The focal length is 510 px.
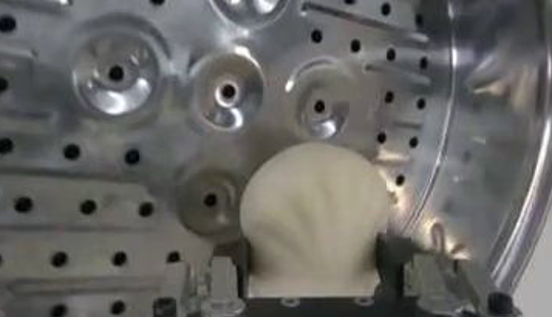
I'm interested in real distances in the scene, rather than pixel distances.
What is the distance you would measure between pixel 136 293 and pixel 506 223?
18.9 centimetres

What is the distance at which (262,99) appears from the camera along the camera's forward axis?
0.246 metres

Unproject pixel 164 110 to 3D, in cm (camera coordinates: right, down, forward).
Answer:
(-4.9, -2.1, 22.6)

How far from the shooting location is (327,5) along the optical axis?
25.2 cm

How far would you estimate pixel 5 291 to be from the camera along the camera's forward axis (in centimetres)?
21.0

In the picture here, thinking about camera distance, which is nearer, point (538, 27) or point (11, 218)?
point (11, 218)

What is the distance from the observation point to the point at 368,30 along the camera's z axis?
0.874ft

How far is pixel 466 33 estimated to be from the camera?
27.9cm

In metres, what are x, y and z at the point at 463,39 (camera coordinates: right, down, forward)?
(0.106, -0.067, 0.282)

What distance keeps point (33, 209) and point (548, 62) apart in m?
0.242

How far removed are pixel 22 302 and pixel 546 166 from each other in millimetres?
250

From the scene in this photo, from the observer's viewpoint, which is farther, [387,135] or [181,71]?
[387,135]

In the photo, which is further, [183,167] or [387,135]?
[387,135]

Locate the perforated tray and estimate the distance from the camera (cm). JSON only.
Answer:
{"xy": [102, 71], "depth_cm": 21.1}

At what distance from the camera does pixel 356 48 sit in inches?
10.60

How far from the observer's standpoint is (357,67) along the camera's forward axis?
0.267m

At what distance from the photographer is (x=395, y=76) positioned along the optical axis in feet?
0.915

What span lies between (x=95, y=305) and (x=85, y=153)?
0.222ft

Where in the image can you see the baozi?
(313, 218)
